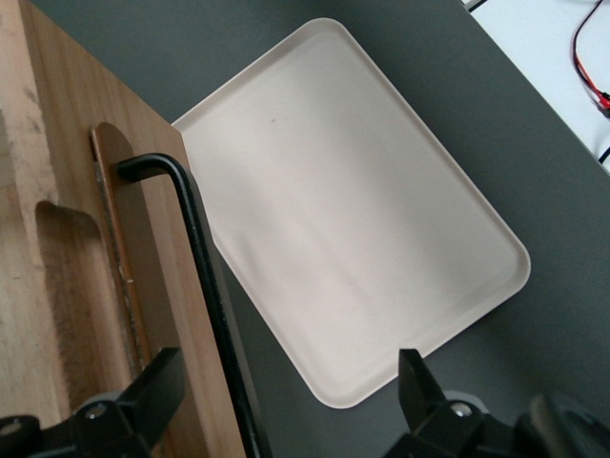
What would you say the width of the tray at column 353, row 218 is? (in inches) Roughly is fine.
That'd be about 11 inches.

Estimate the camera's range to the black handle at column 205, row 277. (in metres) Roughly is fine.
About 0.17 metres.

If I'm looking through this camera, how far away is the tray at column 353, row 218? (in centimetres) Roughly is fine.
Close to 42 centimetres.

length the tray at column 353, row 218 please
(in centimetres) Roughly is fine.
It measures roughly 39 centimetres.

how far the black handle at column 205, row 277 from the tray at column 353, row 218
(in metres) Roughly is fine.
I get 0.27 metres.

